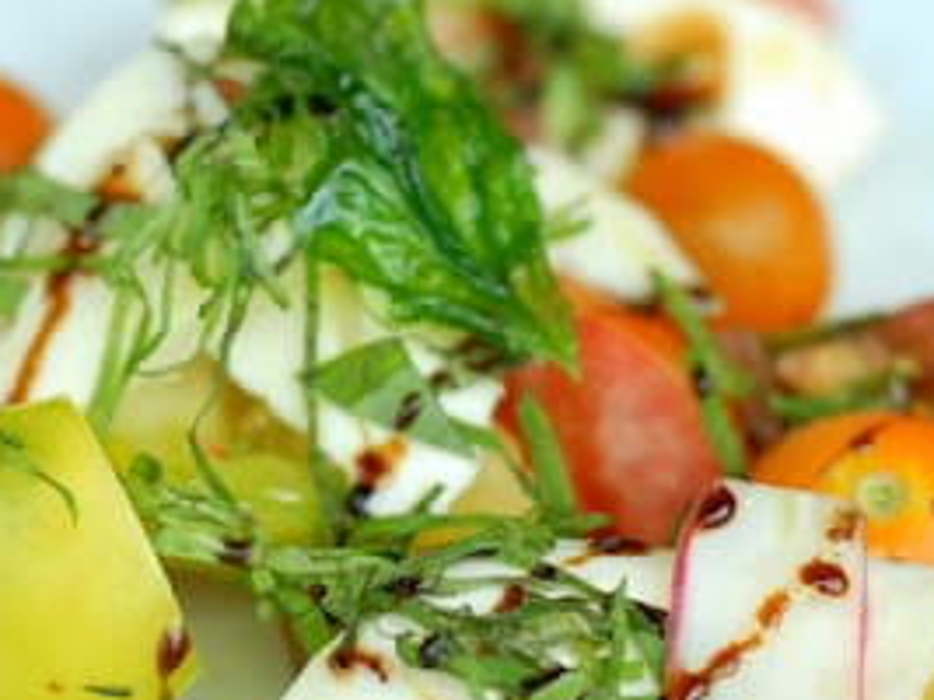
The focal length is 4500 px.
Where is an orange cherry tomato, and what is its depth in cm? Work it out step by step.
Location: (739, 225)
Endpoints: (666, 141), (816, 313)
Size in the image = √((816 - 666)² + (313 - 141)²) = 228 px
True size ≈ 2.2 cm
Depth = focal length × true size / size in the image = 4500 × 2.2 / 228 = 43.4 cm
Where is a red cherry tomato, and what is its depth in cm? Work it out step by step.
Location: (624, 421)
Endpoints: (578, 309), (669, 540)
Size in the image = √((669 - 578)² + (540 - 309)²) = 248 px
True size ≈ 2.1 cm
Depth = focal length × true size / size in the image = 4500 × 2.1 / 248 = 38.1 cm
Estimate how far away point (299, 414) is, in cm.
37.2
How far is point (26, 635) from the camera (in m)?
0.356
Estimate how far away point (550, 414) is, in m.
0.387
